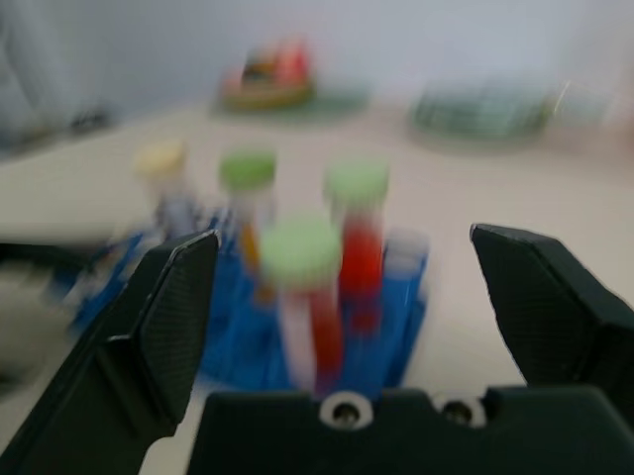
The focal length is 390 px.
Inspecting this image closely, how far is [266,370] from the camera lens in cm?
21.7

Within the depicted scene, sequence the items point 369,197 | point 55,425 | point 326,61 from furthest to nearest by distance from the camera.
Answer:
point 326,61, point 369,197, point 55,425

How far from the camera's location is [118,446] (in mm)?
61

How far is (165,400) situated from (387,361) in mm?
152

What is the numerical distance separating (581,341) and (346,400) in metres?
0.041

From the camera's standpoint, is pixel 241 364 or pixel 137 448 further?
pixel 241 364

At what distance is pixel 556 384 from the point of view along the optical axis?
69 mm

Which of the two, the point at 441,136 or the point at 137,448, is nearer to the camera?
the point at 137,448

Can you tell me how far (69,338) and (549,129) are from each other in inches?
21.40

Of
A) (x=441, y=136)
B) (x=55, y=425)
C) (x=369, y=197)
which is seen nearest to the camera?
(x=55, y=425)

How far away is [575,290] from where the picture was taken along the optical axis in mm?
65

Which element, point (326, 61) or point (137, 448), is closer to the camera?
point (137, 448)

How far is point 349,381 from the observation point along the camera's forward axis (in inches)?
7.71

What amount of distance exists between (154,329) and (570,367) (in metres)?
0.070

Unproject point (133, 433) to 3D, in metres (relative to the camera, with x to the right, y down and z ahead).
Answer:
(-0.030, 0.033, 0.064)

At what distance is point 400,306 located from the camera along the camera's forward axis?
22.8 cm

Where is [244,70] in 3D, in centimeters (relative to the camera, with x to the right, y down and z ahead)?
(-13.6, -33.4, 78.2)

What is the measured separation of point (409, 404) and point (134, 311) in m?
0.045

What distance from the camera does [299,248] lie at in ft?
0.509

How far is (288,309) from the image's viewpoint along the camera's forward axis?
0.175m

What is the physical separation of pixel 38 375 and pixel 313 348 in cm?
18.6

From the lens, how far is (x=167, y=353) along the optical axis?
0.069 m

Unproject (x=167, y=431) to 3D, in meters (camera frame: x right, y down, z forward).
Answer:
(-0.027, 0.036, 0.072)
